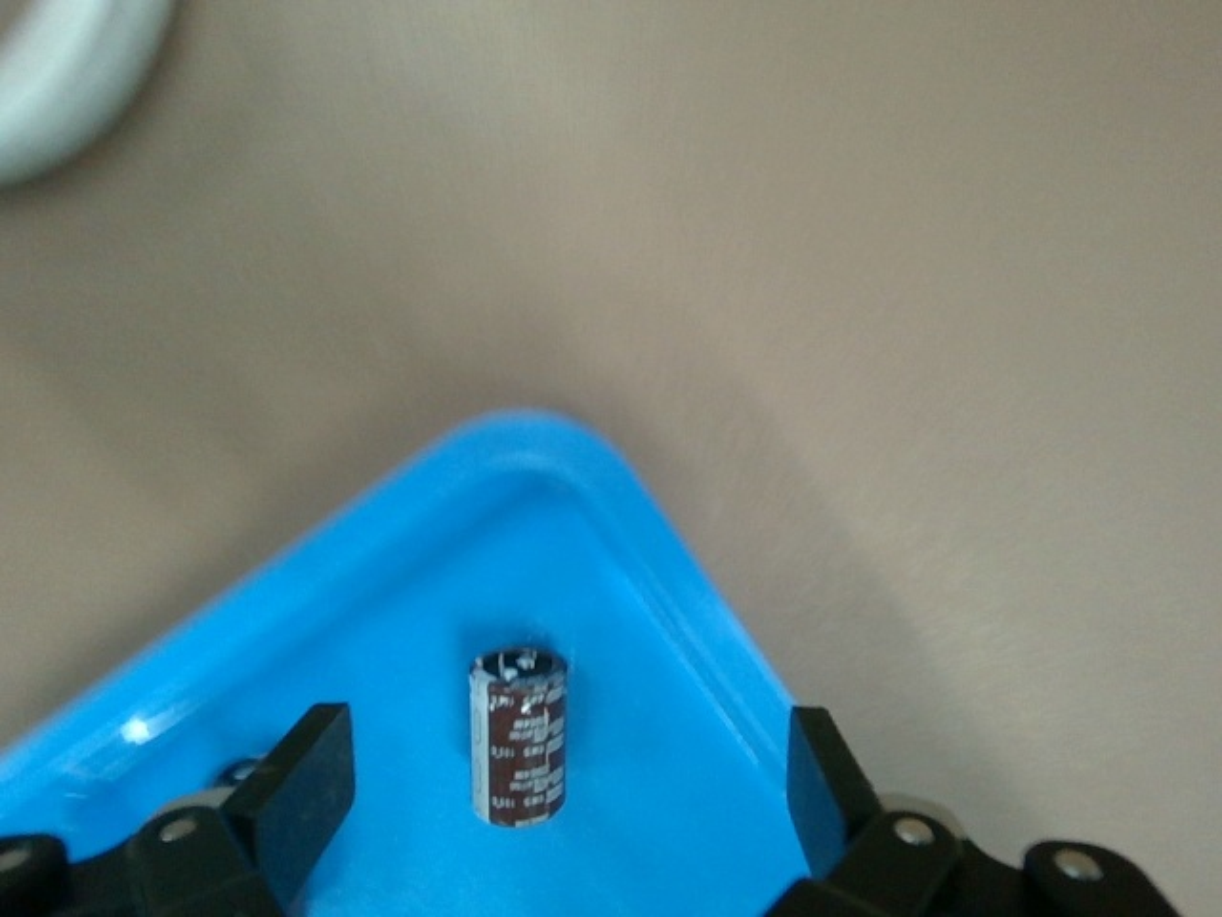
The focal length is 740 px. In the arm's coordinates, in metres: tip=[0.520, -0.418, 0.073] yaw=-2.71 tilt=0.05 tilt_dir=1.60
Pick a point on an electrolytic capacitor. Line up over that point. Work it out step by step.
Electrolytic capacitor: at (520, 686)
Spot straight below the gripper: (590, 628)
Error right in the picture ≈ -0.020 m
Error up in the picture ≈ -0.012 m
Picture right, in the arm's axes = (cos(yaw), sin(yaw)) = (cos(-2.71), sin(-2.71)) = (-0.908, -0.418)
Picture up, in the arm's axes = (-sin(yaw), cos(yaw)) = (0.418, -0.908)
Move = error right × picture right + error up × picture up = -0.020 × (-0.908, -0.418) + (-0.012) × (0.418, -0.908) = (0.013, 0.019) m
Goal = tip + move = (0.520, -0.418) + (0.013, 0.019) = (0.533, -0.399) m
Distance to move = √(0.013² + 0.019²) = 0.023 m
Already lined up (within 0.02 m)? 0.023 ≥ 0.02, so no
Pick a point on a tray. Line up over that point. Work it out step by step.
Tray: at (516, 535)
Spot straight below the gripper: (590, 628)
Error right in the picture ≈ -0.022 m
Error up in the picture ≈ 0.031 m
Picture right, in the arm's axes = (cos(yaw), sin(yaw)) = (cos(-2.71), sin(-2.71)) = (-0.908, -0.418)
Picture up, in the arm's axes = (-sin(yaw), cos(yaw)) = (0.418, -0.908)
Move = error right × picture right + error up × picture up = -0.022 × (-0.908, -0.418) + 0.031 × (0.418, -0.908) = (0.033, -0.019) m
Goal = tip + move = (0.520, -0.418) + (0.033, -0.019) = (0.553, -0.437) m
Distance to move = √(0.033² + (-0.019)²) = 0.038 m
Already lined up (within 0.02 m)? 0.038 ≥ 0.02, so no
